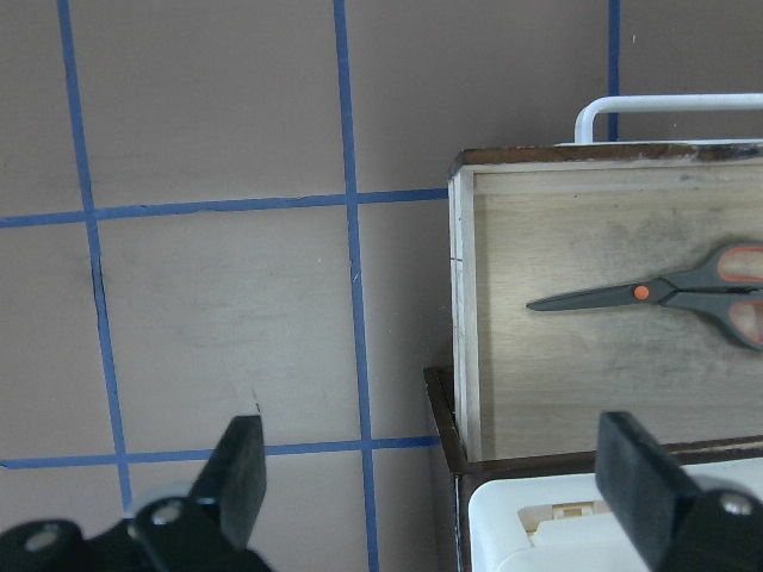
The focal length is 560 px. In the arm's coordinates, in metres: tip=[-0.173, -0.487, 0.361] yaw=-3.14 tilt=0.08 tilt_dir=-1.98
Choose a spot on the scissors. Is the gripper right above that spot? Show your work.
Scissors: at (724, 288)
Where the gripper would land: (400, 273)
Offset right in the image ≈ 0.230 m
Offset up in the image ≈ 0.001 m
Image right, in the arm's axes = (cos(yaw), sin(yaw)) = (cos(-3.14), sin(-3.14)) = (-1.000, -0.002)
Image up, in the arm's axes = (-sin(yaw), cos(yaw)) = (0.002, -1.000)
Move = offset right · image right + offset up · image up = 0.230 · (-1.000, -0.002) + 0.001 · (0.002, -1.000) = (-0.230, -0.001) m
Goal = tip + move = (-0.173, -0.487) + (-0.230, -0.001) = (-0.403, -0.488) m
Length of the move = √((-0.230)² + (-0.001)²) = 0.230 m
Lined up (within 0.02 m)? 0.230 ≥ 0.02, so no
